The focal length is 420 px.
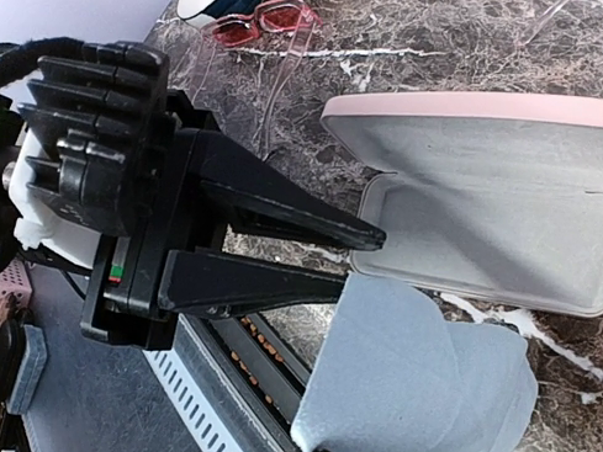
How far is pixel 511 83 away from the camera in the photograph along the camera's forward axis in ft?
0.814

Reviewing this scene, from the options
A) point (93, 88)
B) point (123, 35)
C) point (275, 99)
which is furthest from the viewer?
point (123, 35)

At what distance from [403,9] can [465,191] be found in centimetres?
17.9

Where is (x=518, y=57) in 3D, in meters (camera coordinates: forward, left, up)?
(0.249, -0.147, 0.118)

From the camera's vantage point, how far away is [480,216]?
0.238m

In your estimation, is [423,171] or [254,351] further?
[254,351]

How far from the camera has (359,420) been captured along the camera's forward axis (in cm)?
10.1

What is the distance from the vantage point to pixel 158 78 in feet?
0.251

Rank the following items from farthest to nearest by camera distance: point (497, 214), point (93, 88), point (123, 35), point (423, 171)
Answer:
point (123, 35) → point (423, 171) → point (497, 214) → point (93, 88)

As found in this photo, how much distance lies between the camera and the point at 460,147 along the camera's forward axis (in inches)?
8.15

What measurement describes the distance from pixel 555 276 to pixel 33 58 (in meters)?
0.238

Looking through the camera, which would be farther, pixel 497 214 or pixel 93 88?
pixel 497 214

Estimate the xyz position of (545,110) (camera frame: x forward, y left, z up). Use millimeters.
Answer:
(152, -101, 50)

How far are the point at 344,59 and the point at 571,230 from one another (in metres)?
0.231

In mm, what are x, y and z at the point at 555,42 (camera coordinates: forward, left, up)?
(234, -171, 128)

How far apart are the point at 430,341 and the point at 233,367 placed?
0.739ft

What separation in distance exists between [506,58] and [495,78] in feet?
0.061

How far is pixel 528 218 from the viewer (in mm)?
218

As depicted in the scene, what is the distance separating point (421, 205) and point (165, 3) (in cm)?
62.8

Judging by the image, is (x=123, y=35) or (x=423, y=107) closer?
(x=423, y=107)

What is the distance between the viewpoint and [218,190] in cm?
14.8

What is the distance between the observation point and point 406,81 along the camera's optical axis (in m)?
0.298

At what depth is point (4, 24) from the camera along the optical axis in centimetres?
51.6
